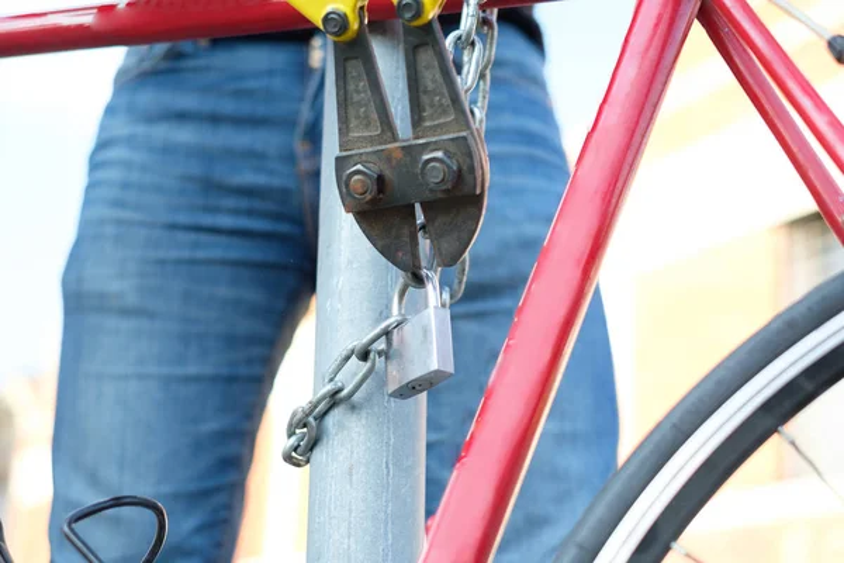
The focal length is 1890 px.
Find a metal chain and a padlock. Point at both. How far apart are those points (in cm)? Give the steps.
Metal chain: pixel (335, 391), depth ≈ 104.5 cm
Padlock: pixel (419, 345), depth ≈ 100.9 cm
Offset in the image plane ≈ 5.4 cm
Depth offset = 104.5 - 100.9 = 3.6 cm
Distance = √(offset in the image plane² + depth offset²) = √(5.4² + 3.6²) = 6.5 cm
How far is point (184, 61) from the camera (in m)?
1.314
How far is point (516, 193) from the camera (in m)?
1.262
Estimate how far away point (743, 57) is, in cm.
113.9
